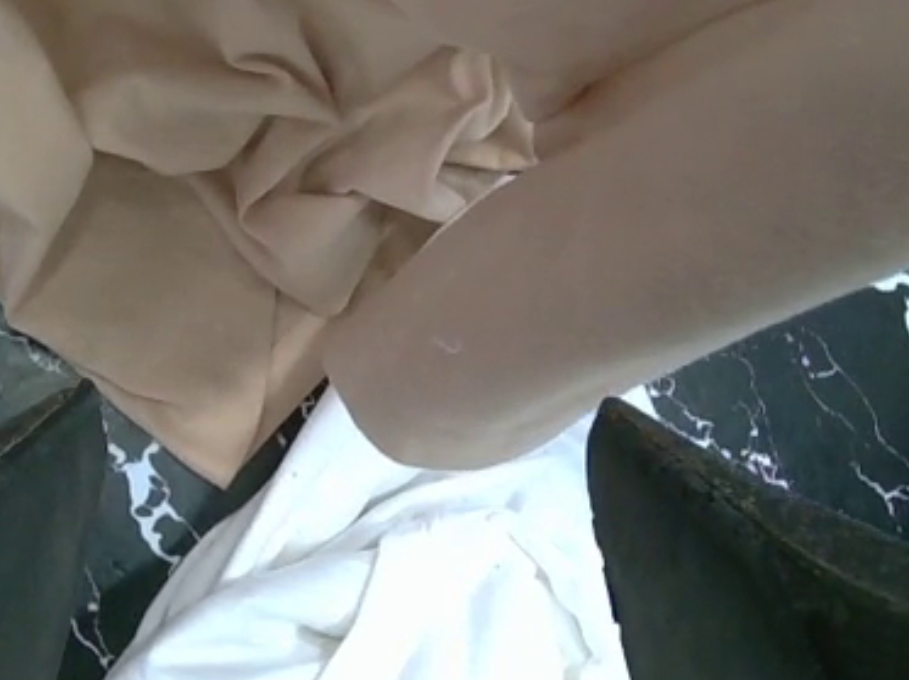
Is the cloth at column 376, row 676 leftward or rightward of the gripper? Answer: Right
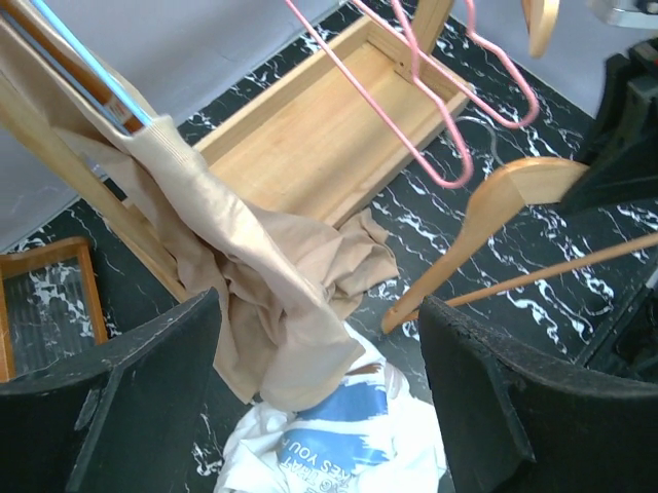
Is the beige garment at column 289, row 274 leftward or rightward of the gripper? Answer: Left
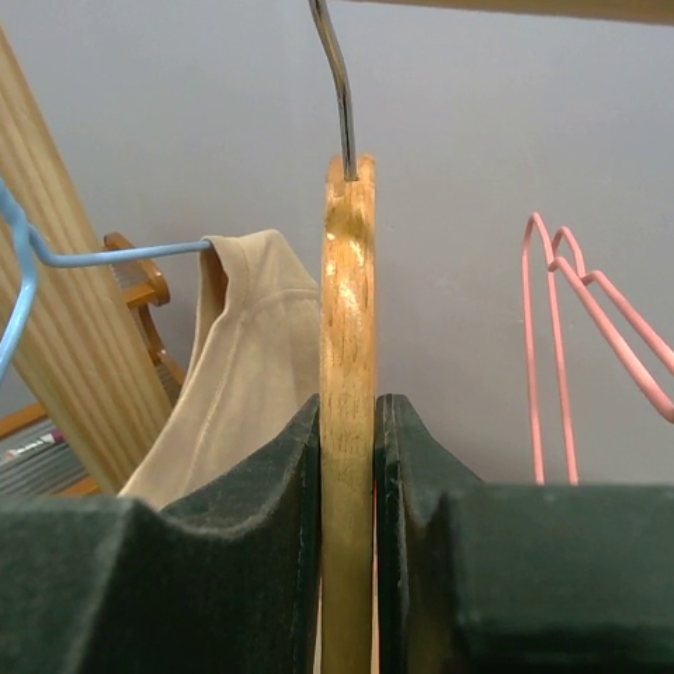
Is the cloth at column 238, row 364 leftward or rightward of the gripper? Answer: Left
